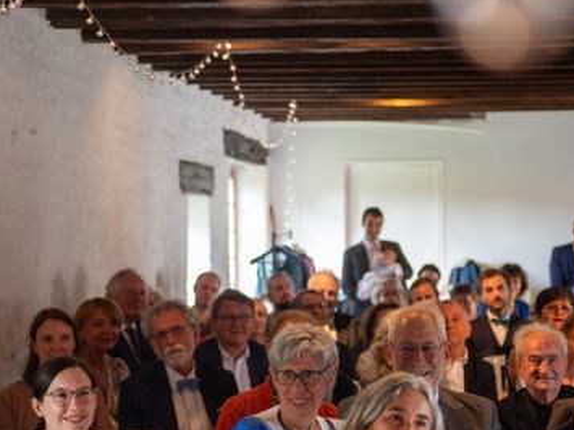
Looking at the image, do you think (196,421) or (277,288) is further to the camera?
(277,288)

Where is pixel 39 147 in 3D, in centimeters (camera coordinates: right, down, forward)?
(-129, -35, 678)

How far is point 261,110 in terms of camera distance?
13373 millimetres

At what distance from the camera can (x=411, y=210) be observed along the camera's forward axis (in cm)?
1479

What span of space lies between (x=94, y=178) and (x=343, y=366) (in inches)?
89.6

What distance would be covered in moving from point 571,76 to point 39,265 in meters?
4.74

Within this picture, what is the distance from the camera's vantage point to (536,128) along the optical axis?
47.9 feet

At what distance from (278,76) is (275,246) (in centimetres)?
370

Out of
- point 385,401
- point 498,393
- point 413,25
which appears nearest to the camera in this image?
point 385,401

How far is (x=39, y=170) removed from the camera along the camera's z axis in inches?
266

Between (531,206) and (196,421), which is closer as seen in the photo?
(196,421)

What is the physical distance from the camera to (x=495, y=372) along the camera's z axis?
20.3ft

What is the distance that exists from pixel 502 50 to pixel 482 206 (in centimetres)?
658

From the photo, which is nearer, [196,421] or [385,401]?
[385,401]

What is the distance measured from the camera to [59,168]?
7089 millimetres

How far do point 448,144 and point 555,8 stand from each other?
8.07m

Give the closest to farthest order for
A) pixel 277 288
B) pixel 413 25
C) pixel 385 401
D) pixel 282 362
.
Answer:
pixel 385 401 < pixel 282 362 < pixel 413 25 < pixel 277 288

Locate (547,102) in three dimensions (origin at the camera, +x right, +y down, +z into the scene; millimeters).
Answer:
(2429, -1048, 12162)

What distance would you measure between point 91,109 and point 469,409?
4.13 meters

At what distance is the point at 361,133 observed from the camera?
14.8 meters

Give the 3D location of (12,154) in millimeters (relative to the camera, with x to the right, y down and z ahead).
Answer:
(-1338, -295, 6328)

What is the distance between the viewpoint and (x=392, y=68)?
9.17 metres

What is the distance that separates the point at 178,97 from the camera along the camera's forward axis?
399 inches
